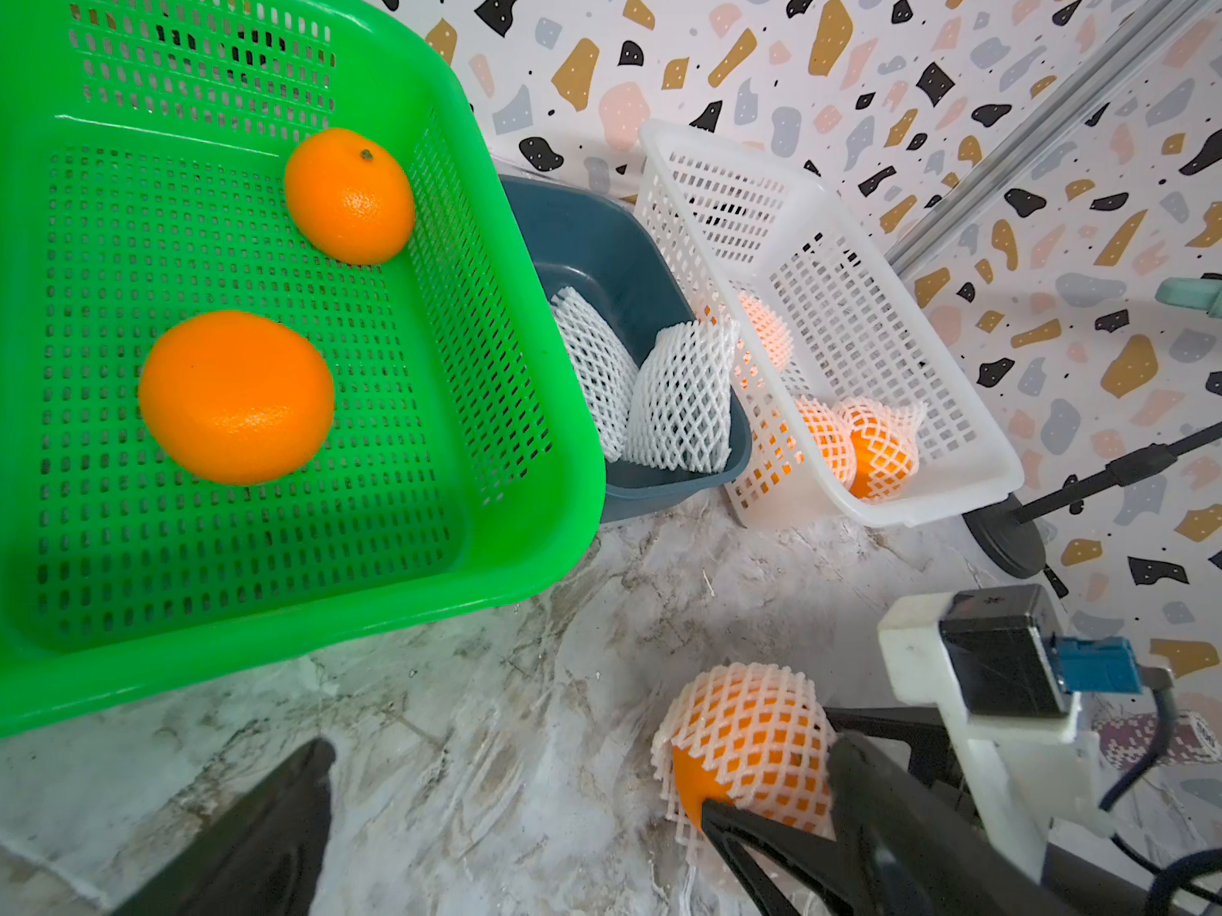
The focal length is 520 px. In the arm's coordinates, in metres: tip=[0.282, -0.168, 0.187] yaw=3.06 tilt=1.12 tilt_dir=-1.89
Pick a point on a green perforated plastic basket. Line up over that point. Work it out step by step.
Green perforated plastic basket: at (73, 132)
Where the gripper would land: (402, 813)
Offset right in the picture ≈ -0.239 m
Offset up in the picture ≈ 0.302 m
Picture right, in the arm's axes = (cos(yaw), sin(yaw)) = (cos(3.06), sin(3.06)) = (-0.997, 0.082)
Picture up, in the arm's axes = (-sin(yaw), cos(yaw)) = (-0.082, -0.997)
Move = offset right × picture right + offset up × picture up = -0.239 × (-0.997, 0.082) + 0.302 × (-0.082, -0.997) = (0.214, -0.321) m
Goal = tip + move = (0.282, -0.168) + (0.214, -0.321) = (0.496, -0.489) m
Distance to move = √(0.214² + (-0.321)²) = 0.386 m
Lined up to begin with (within 0.02 m)? 0.386 ≥ 0.02, so no
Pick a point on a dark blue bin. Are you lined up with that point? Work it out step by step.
Dark blue bin: at (594, 251)
Where the gripper would land: (402, 813)
Offset right in the picture ≈ 0.079 m
Offset up in the picture ≈ 0.365 m
Picture right, in the arm's axes = (cos(yaw), sin(yaw)) = (cos(3.06), sin(3.06)) = (-0.997, 0.082)
Picture up, in the arm's axes = (-sin(yaw), cos(yaw)) = (-0.082, -0.997)
Move = offset right × picture right + offset up × picture up = 0.079 × (-0.997, 0.082) + 0.365 × (-0.082, -0.997) = (-0.109, -0.357) m
Goal = tip + move = (0.282, -0.168) + (-0.109, -0.357) = (0.173, -0.525) m
Distance to move = √((-0.109)² + (-0.357)²) = 0.373 m
Lined up (within 0.02 m)? 0.373 ≥ 0.02, so no
